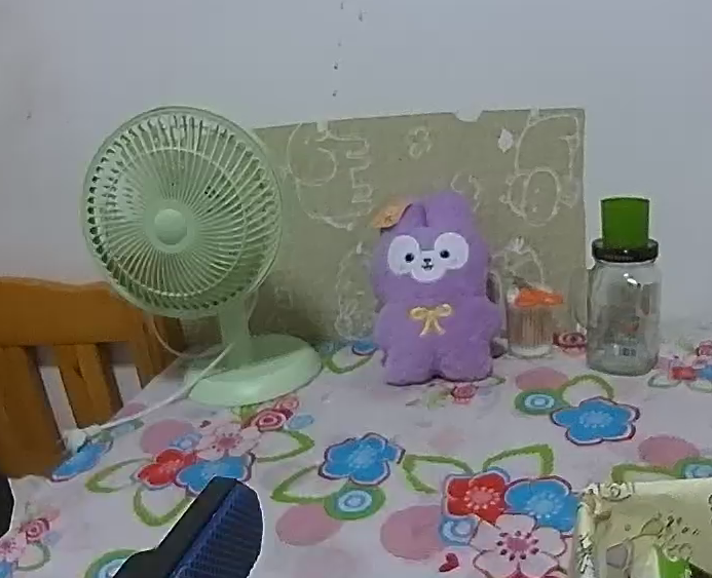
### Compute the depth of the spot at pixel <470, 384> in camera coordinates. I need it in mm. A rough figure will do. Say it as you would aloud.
Six hundred seventy-six millimetres.

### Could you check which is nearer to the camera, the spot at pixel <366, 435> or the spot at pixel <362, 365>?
The spot at pixel <366, 435>.

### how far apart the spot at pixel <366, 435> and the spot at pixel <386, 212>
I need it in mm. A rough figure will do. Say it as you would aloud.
Two hundred ninety-one millimetres.

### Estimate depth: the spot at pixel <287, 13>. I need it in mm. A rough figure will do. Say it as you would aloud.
Seven hundred fifty-five millimetres.

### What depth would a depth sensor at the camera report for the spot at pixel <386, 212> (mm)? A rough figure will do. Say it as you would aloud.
Seven hundred seventy millimetres.

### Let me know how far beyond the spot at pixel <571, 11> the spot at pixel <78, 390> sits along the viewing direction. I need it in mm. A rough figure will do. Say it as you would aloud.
Two hundred seventy-one millimetres.

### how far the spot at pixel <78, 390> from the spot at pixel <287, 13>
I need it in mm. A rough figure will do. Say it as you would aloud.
Six hundred forty-four millimetres.

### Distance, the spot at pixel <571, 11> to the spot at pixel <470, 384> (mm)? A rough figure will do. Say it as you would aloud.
Four hundred fifty-nine millimetres.

